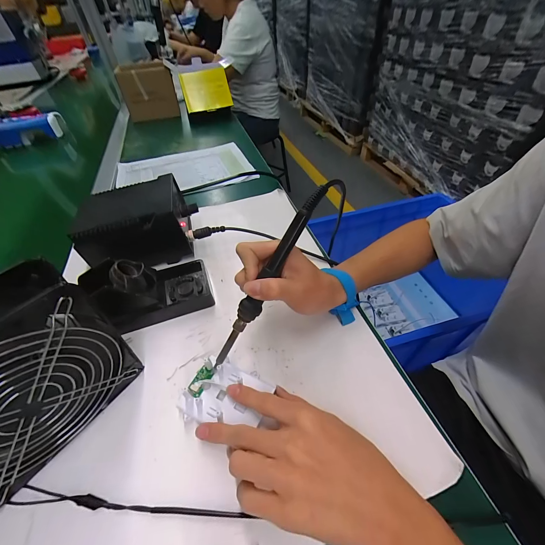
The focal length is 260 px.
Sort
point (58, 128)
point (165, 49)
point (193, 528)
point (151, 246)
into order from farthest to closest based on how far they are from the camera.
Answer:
point (165, 49) > point (58, 128) > point (151, 246) > point (193, 528)

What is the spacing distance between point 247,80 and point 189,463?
131.7cm

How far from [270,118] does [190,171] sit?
35.06 inches

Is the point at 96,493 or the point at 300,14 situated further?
the point at 300,14

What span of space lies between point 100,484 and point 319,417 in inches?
7.69

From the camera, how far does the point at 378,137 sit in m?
1.605

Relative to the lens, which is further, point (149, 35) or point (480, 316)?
point (149, 35)

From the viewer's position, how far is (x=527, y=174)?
262 mm

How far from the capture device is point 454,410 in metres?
0.363

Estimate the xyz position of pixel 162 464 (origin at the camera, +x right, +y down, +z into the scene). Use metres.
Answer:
(-0.098, 0.170, 0.230)

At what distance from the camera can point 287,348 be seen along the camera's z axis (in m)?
0.299

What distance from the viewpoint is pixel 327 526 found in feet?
0.552

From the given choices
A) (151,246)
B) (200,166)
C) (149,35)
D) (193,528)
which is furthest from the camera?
(149,35)

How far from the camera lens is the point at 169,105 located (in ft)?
2.726

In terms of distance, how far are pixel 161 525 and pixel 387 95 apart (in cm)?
183.3

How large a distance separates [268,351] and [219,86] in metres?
0.808

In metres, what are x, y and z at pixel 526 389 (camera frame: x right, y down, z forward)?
(0.315, 0.146, 0.320)

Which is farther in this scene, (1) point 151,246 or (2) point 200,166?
(2) point 200,166

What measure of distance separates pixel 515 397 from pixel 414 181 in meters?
1.452

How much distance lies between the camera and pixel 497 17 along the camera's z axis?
842mm

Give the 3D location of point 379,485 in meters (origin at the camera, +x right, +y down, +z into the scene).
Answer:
(0.073, 0.146, 0.177)

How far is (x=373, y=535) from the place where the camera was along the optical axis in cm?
16.5

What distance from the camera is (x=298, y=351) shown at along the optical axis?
297 mm
